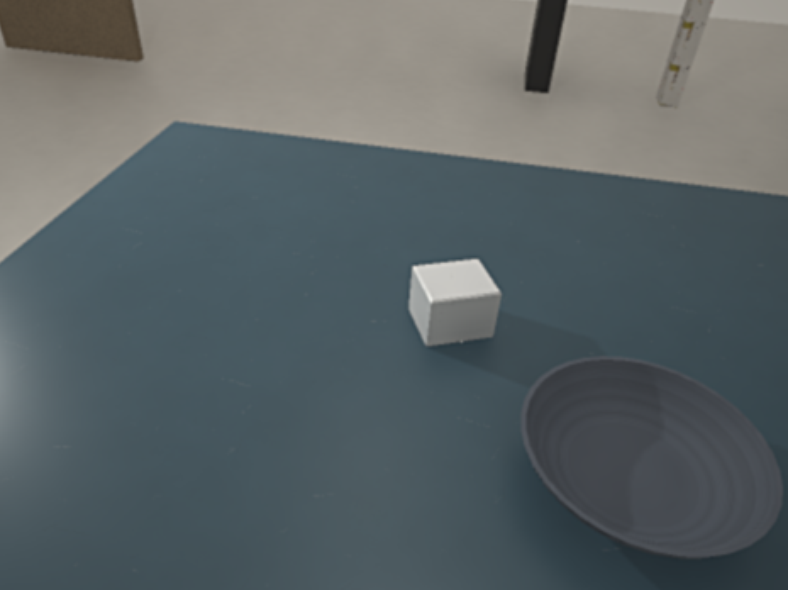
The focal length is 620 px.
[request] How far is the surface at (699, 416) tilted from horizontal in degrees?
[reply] 47
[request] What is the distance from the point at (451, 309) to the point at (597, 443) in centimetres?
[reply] 13
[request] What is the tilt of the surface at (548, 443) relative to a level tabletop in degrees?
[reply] 36
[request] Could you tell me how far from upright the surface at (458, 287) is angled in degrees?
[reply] 89
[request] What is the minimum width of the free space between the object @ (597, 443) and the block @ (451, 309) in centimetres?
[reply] 7
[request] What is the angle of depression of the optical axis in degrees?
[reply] 37
